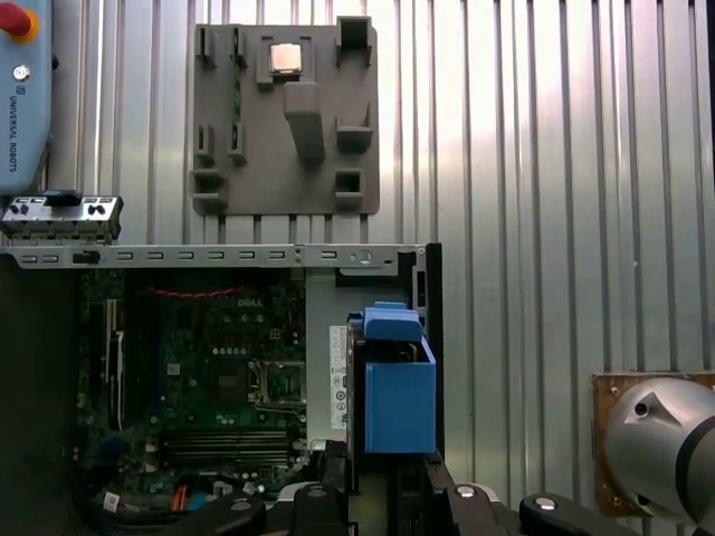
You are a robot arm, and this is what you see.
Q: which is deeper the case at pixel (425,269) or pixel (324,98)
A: Pixel (324,98)
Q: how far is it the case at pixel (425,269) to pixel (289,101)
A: 17.4 cm
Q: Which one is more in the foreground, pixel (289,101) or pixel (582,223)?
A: Pixel (289,101)
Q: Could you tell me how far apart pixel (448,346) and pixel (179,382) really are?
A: 29.3 cm
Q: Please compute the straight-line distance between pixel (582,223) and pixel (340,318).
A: 33.2 cm
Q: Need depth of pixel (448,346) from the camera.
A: 49.3 cm
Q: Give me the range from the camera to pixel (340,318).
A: 33.6 cm
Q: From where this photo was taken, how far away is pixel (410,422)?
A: 12.7 cm
